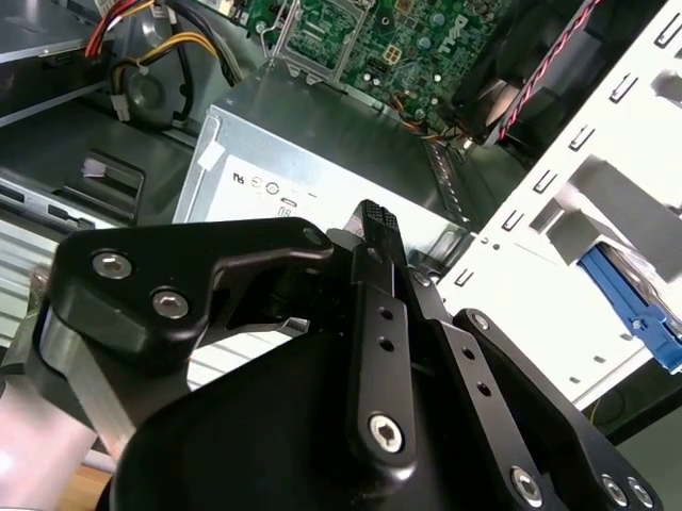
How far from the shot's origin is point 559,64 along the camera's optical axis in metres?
0.169

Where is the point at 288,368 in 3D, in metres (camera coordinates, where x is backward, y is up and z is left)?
(-0.078, -0.021, 0.010)

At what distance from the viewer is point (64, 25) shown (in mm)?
276

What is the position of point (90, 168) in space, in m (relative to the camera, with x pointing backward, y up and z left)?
(-0.213, 0.043, 0.127)

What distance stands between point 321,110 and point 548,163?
13.8 centimetres

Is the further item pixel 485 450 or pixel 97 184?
pixel 97 184

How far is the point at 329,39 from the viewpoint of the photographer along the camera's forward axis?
0.295 meters

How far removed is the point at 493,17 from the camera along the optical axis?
282 millimetres

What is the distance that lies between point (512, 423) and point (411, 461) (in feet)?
0.089

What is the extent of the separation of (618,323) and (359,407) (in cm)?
48.5

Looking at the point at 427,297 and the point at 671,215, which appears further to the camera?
the point at 671,215

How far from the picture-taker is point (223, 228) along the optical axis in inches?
3.90

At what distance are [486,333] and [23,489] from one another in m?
0.447

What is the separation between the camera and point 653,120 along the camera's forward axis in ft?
1.064

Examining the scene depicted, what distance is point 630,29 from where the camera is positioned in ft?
0.512

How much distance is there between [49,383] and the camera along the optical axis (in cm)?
8.0

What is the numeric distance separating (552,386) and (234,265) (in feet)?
0.262

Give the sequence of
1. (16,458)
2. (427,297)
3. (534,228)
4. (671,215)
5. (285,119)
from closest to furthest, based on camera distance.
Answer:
(427,297)
(285,119)
(671,215)
(534,228)
(16,458)

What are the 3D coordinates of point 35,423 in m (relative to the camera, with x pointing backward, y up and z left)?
(-0.385, -0.157, 0.281)

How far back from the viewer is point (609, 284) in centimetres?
31.6

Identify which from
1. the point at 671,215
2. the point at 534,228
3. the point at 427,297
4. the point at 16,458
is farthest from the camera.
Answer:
the point at 16,458

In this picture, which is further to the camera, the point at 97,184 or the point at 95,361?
the point at 97,184

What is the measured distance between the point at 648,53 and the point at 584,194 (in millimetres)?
221
